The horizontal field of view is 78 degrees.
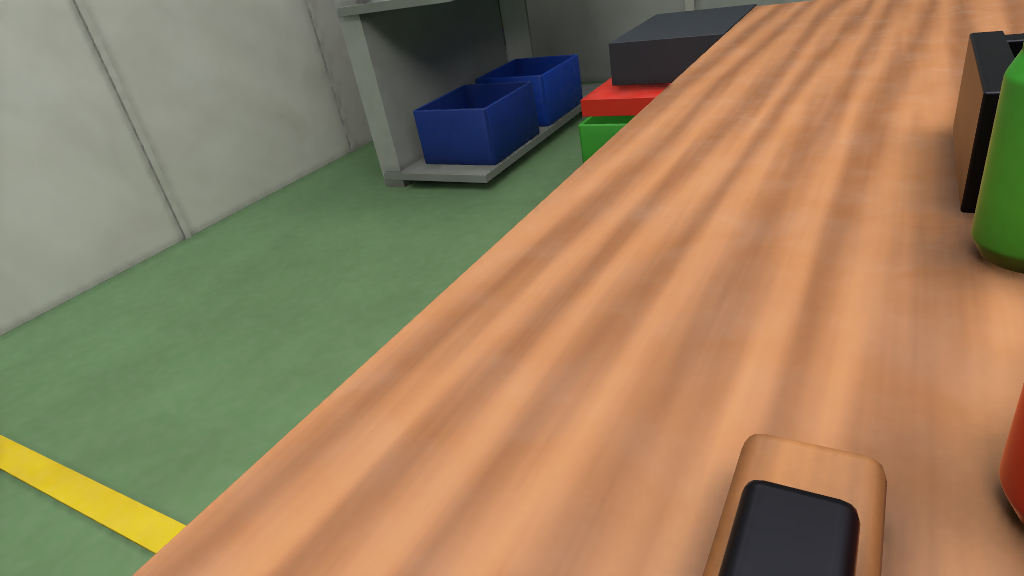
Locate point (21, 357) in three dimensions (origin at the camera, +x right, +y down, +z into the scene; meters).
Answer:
(-1.829, 0.259, 2.345)

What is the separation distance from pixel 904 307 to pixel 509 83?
10.529 ft

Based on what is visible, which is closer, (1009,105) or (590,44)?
(1009,105)

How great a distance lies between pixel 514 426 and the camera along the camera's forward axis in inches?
12.27

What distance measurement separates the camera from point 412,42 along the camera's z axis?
3218mm

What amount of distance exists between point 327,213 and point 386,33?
922mm

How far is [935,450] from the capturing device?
0.843 feet

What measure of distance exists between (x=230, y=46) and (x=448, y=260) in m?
1.863

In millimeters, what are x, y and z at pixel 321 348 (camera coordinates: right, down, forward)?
(-619, 197, 2043)

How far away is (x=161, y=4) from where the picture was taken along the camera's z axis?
2943 millimetres

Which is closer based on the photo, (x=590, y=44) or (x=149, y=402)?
(x=149, y=402)

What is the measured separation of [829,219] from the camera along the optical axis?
441 mm

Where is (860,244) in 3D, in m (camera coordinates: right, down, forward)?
(0.225, -0.028, 0.406)

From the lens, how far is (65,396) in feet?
6.731

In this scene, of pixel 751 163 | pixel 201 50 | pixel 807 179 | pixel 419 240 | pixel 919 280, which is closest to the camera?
pixel 919 280

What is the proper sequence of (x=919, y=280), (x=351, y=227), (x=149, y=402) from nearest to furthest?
(x=919, y=280) < (x=149, y=402) < (x=351, y=227)

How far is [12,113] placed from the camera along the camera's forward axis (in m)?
2.492

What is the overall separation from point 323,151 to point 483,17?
126.4cm

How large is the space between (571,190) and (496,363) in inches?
10.07

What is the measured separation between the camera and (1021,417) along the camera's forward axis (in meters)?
0.210

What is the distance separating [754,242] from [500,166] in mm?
2723

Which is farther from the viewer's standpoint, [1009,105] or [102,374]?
[102,374]

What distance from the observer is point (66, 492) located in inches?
63.82
